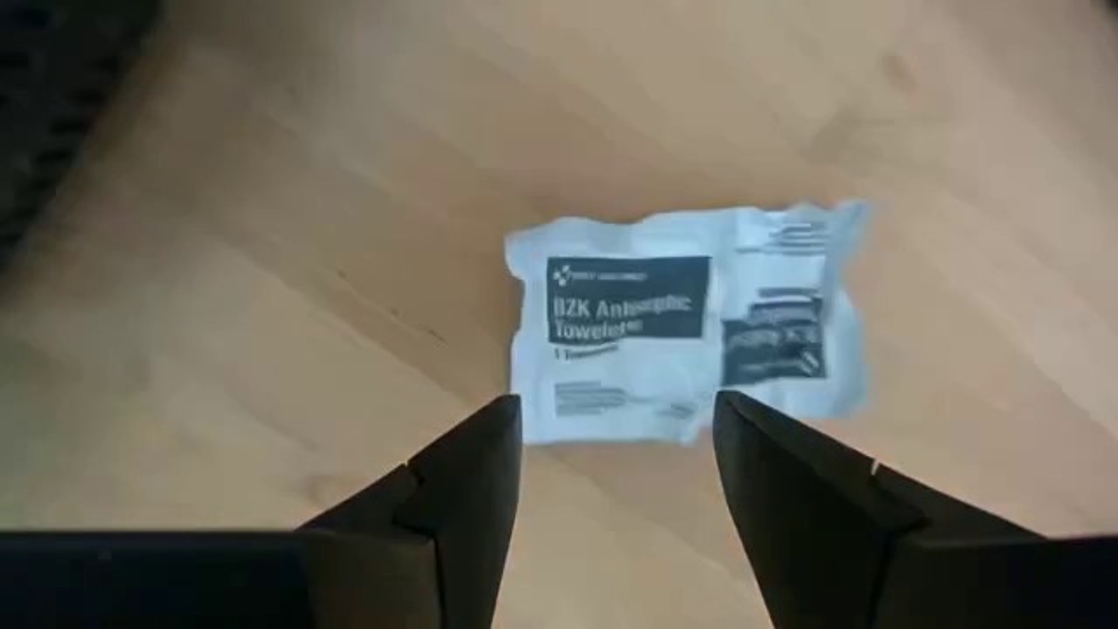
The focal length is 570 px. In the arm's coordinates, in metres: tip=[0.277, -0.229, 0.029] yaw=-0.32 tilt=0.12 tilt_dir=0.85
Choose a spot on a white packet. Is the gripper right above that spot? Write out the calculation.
White packet: pixel (689, 303)
Where the gripper would land: (603, 366)
Gap right in the picture ≈ 0.019 m
Gap up in the picture ≈ 0.015 m
Picture right, in the arm's axes = (cos(yaw), sin(yaw)) = (cos(-0.32), sin(-0.32)) = (0.949, -0.315)
Picture up, in the arm's axes = (-sin(yaw), cos(yaw)) = (0.315, 0.949)
Move = gap right * picture right + gap up * picture up = 0.019 * (0.949, -0.315) + 0.015 * (0.315, 0.949) = (0.023, 0.008) m
New position = tip + move = (0.277, -0.229) + (0.023, 0.008) = (0.300, -0.221) m
Length of the move = sqrt(0.023^2 + 0.008^2) = 0.024 m
Lined up (within 0.02 m)? 0.024 >= 0.02, so no
